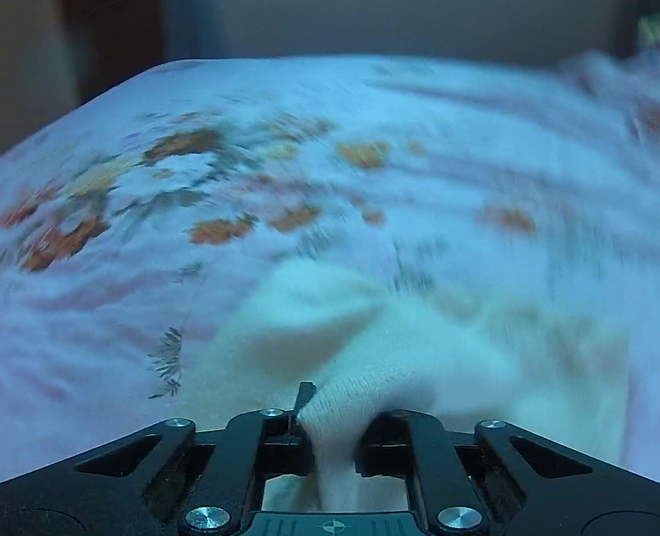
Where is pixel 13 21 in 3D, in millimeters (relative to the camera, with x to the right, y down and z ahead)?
(-1823, -1458, 1661)

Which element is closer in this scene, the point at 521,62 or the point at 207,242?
the point at 207,242

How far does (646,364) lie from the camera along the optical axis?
0.756 ft

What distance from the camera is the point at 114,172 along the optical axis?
54.6 cm

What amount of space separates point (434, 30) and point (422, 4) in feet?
0.378

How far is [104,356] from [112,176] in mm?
356

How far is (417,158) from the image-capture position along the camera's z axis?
0.488 metres

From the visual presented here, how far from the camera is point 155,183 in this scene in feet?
1.612

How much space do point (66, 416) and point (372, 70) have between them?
35.16 inches

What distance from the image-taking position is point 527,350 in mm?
241

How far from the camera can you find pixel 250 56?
5.684 feet

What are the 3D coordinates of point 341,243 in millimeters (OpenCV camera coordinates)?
(9, -20, 364)

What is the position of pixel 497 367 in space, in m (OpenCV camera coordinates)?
(0.091, 0.054, 0.217)

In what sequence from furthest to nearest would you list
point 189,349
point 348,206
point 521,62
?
point 521,62
point 348,206
point 189,349

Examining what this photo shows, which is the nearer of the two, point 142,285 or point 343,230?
point 142,285

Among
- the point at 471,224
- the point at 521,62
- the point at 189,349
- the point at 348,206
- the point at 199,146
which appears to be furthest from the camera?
the point at 521,62

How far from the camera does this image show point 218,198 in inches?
17.36

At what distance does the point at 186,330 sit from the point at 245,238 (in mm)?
116

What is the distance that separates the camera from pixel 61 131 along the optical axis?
0.782 metres

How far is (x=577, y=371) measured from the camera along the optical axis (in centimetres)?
22.1

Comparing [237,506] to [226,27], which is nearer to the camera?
[237,506]

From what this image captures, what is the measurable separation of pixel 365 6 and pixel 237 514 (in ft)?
5.848

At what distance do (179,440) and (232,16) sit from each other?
78.18 inches
